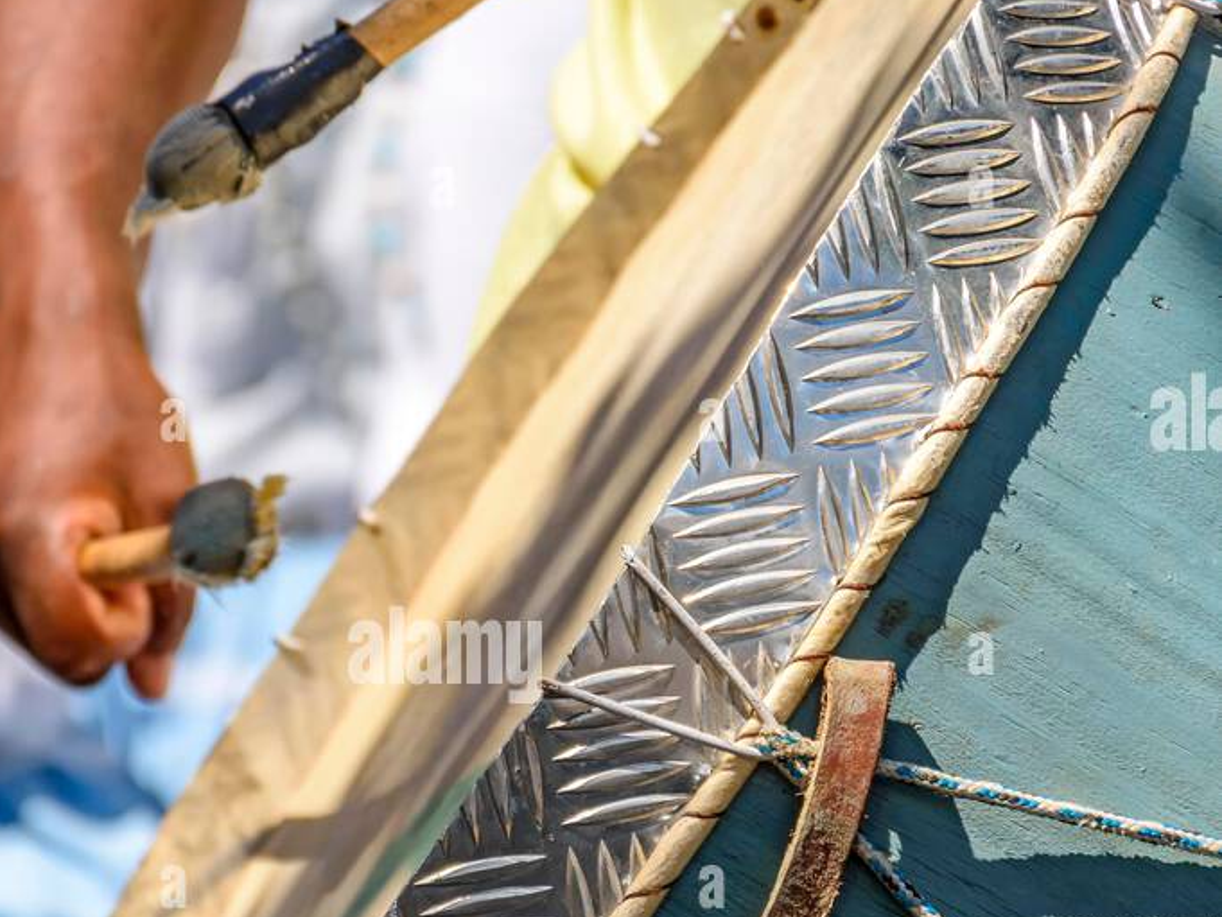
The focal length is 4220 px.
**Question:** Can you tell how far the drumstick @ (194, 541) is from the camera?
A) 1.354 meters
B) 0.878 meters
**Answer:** A) 1.354 meters

